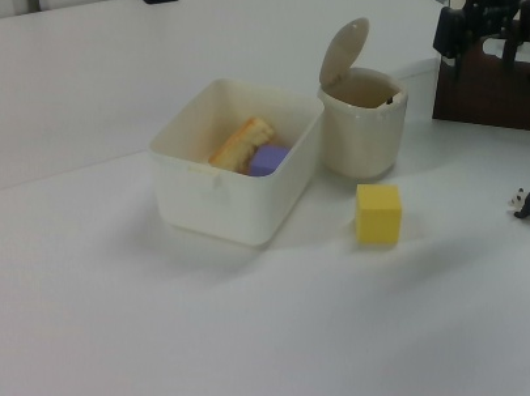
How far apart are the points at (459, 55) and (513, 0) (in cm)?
9.9
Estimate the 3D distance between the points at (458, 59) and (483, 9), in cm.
7.2
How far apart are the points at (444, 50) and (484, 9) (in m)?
0.073
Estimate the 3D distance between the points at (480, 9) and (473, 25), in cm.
2.3
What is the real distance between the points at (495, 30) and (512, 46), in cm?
5.2
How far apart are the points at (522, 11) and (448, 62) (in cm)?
12.1
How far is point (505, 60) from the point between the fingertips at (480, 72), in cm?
4.3
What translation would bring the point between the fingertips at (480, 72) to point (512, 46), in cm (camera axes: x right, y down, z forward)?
4.2, -3.5, -0.6
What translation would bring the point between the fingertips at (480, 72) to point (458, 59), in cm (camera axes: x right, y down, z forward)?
-3.5, -1.2, -4.8
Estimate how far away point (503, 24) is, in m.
1.050
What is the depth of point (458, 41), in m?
1.055
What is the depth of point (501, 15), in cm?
103.8
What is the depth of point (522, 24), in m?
1.093
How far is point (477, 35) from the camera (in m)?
1.032
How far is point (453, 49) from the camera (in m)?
1.039
